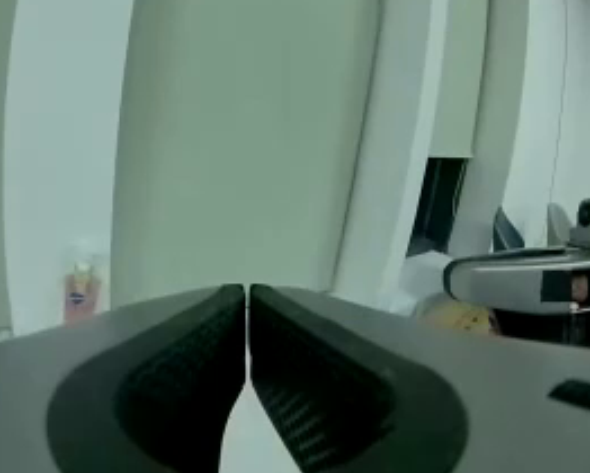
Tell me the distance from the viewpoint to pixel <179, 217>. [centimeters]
About 90.5cm.
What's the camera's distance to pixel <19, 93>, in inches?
About 17.2in.
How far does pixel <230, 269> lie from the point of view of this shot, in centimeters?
About 108.1cm.
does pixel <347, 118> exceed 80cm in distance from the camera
Yes.
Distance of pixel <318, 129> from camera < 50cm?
No.
